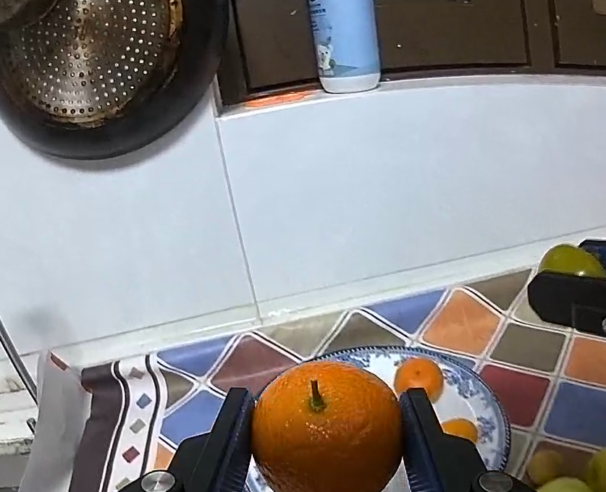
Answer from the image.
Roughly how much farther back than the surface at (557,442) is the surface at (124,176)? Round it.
10 centimeters
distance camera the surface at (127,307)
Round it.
43 centimeters
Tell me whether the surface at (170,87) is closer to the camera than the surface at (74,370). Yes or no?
yes
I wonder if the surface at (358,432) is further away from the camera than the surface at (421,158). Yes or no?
no
